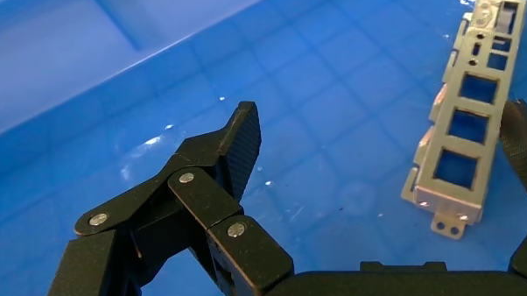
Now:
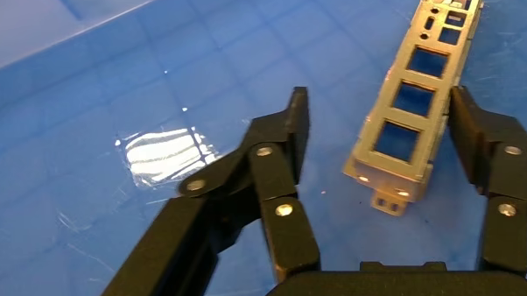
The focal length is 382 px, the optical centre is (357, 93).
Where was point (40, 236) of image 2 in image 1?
hidden
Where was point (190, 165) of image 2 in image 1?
hidden
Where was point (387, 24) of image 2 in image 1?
[429, 47]
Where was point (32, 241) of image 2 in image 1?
hidden
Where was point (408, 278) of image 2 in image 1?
on the gripper
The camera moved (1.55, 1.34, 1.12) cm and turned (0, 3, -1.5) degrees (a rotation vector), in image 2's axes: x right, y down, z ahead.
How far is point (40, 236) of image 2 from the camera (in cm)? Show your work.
Same point in image 1: hidden, so can't triangulate
Estimated depth ≈ 18.0 cm
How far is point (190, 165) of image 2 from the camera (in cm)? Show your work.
Same point in image 1: hidden, so can't triangulate
Estimated depth ≈ 19.4 cm
